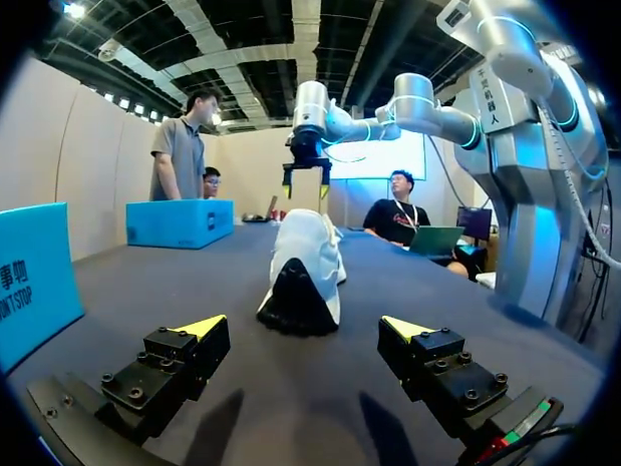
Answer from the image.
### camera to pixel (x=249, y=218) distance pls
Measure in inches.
Approximately 76.5 in.

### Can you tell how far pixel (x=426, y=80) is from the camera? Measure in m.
Approximately 0.427 m.

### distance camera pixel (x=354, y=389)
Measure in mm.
Approximately 125 mm.

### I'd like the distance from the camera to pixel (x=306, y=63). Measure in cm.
Approximately 281.9 cm.

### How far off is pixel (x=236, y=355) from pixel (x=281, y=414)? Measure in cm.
Approximately 7.5 cm.

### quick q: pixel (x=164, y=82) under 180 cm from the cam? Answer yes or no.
No.

